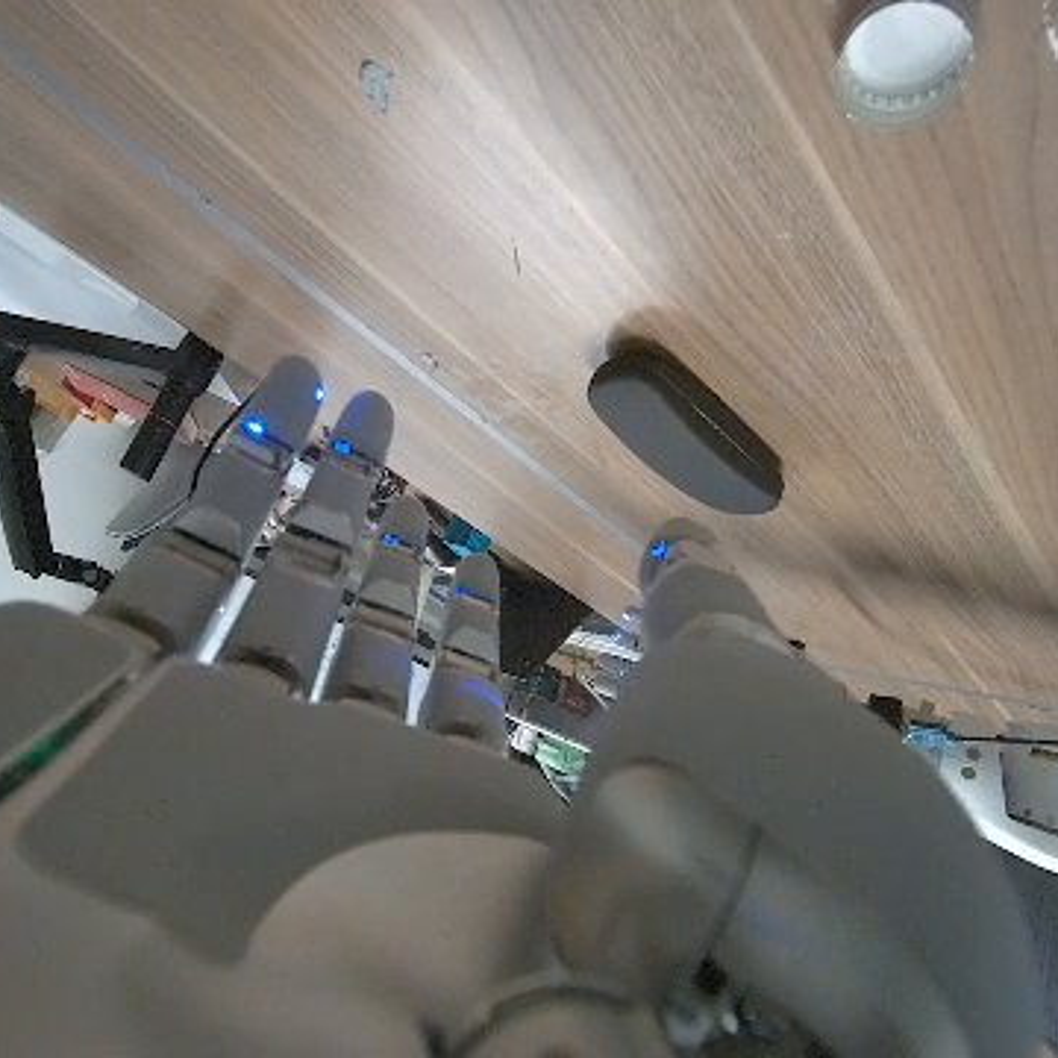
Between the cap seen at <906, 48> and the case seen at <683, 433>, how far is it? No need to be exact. Around 22cm.
